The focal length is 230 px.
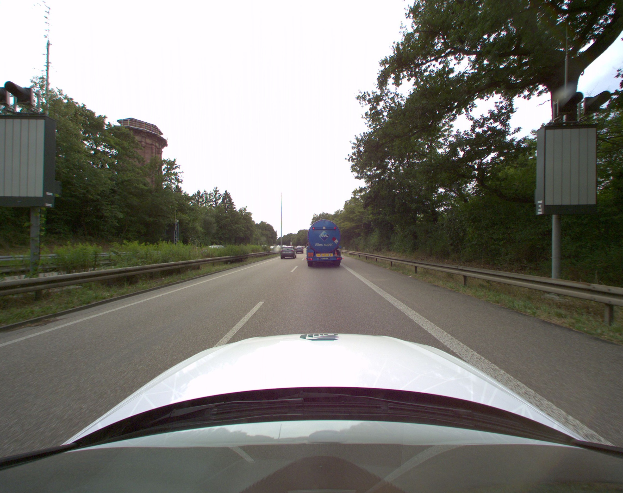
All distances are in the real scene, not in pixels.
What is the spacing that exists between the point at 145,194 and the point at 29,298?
31.4m

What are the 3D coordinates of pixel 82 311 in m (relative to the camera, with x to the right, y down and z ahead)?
(-5.86, 1.65, 5.86)

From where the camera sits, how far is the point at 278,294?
738cm

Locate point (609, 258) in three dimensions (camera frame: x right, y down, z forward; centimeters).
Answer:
(799, 36, 634)

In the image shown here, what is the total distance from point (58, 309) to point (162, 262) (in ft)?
17.0

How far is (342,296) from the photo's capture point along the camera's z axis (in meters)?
7.08

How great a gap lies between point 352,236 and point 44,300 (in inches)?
2031

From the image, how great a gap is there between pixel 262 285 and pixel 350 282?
3524 millimetres

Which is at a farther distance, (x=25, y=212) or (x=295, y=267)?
(x=25, y=212)

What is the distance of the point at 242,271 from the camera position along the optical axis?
14.9 meters

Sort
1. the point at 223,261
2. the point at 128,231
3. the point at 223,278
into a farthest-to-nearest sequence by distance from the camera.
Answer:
the point at 128,231
the point at 223,261
the point at 223,278

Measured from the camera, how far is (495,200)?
1115cm

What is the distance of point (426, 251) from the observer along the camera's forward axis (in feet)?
60.4

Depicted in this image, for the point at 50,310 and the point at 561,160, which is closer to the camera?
the point at 50,310

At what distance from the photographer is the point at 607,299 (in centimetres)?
407

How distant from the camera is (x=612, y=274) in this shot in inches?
244

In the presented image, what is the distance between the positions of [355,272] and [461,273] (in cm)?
597

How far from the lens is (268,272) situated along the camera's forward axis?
13757mm

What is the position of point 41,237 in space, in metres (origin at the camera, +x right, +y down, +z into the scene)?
(-25.51, -0.69, 21.69)

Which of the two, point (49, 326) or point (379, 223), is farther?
point (379, 223)

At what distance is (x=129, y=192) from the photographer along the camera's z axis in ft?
105

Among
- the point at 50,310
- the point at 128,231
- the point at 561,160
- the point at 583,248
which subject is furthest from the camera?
the point at 128,231

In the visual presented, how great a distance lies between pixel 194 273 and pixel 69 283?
566 cm
